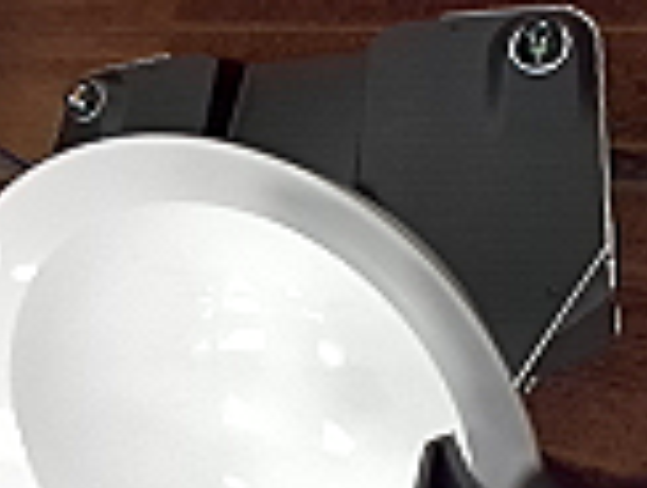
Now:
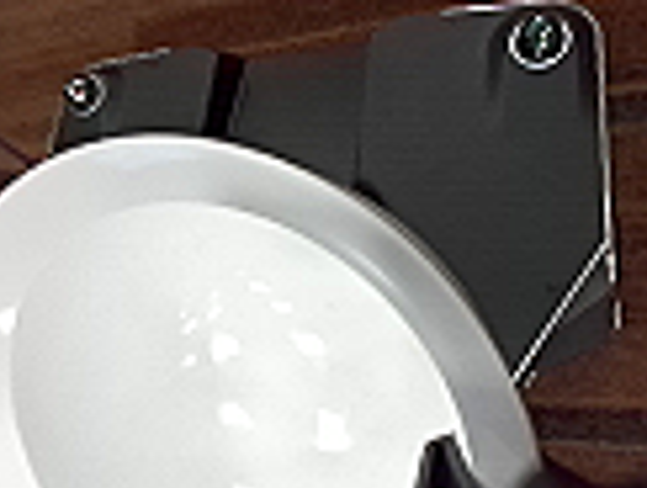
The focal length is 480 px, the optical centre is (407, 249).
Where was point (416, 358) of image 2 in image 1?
moved
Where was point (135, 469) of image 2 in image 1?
out of view
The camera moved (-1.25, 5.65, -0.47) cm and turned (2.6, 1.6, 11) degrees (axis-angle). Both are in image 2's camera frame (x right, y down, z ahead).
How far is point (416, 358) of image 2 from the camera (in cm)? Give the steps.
In image 1: it moved, so can't triangulate
Estimated depth ≈ 13.5 cm
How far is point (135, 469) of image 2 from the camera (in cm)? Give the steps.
In image 1: out of view, so can't triangulate
Estimated depth ≈ 15.6 cm
